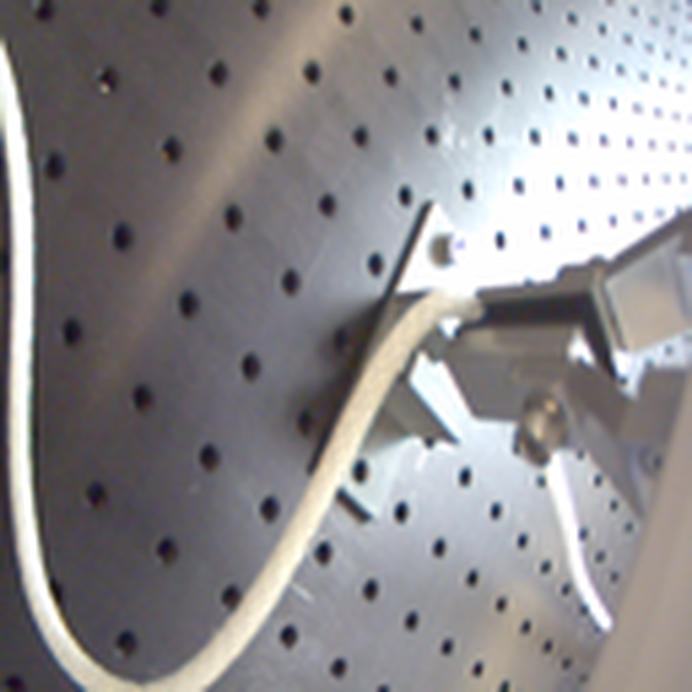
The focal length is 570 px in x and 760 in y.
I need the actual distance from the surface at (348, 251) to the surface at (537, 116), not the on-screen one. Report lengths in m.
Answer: 0.124 metres
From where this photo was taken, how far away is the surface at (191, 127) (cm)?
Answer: 15.8 centimetres
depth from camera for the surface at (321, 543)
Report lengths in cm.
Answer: 20.1 centimetres
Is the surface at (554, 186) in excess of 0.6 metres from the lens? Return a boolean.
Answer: False
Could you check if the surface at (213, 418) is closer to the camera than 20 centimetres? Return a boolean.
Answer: True
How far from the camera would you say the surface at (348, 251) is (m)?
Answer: 0.191 metres
